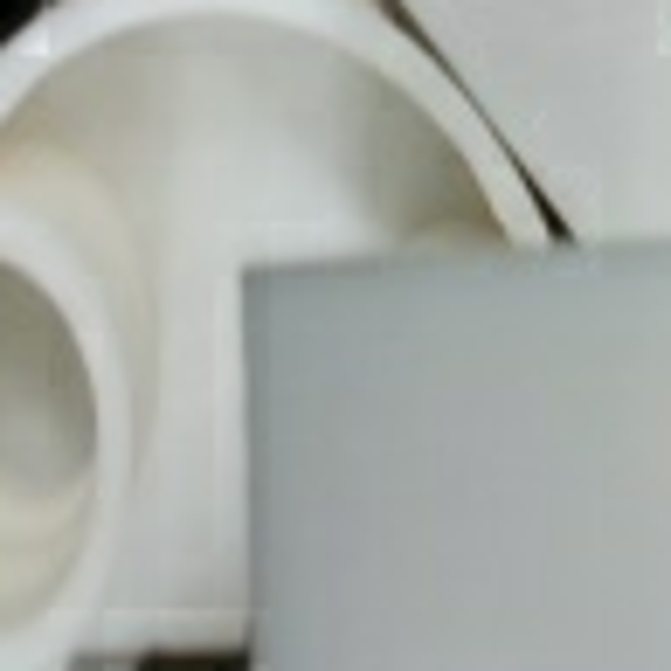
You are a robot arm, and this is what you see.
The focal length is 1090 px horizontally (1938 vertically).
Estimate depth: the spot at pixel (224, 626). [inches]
About 6.4 inches.

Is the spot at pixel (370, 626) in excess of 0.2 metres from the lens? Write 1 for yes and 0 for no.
0

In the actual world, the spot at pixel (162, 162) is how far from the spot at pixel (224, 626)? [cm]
About 3.9 centimetres.

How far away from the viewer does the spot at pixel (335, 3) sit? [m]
About 0.126 metres.

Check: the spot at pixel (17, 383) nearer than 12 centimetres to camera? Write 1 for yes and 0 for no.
0

